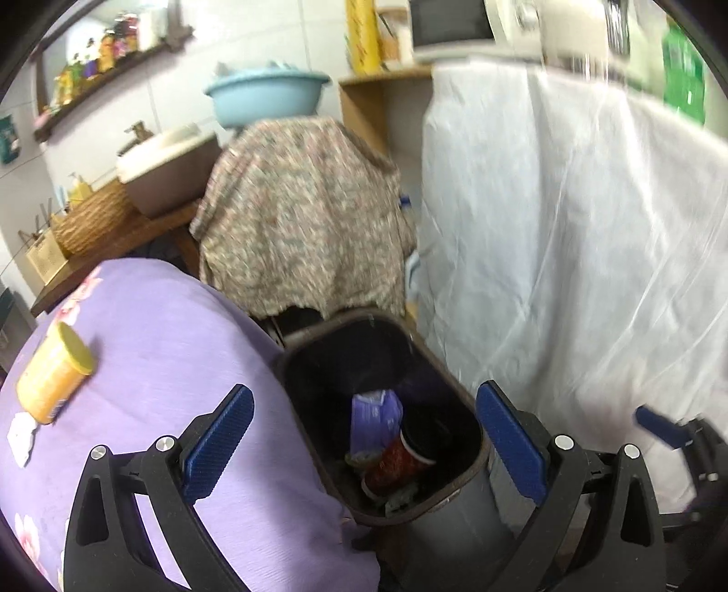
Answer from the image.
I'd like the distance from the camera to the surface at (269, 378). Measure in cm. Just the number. 21.6
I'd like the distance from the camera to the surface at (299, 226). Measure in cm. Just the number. 65.4
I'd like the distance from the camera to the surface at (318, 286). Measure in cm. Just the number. 75.2
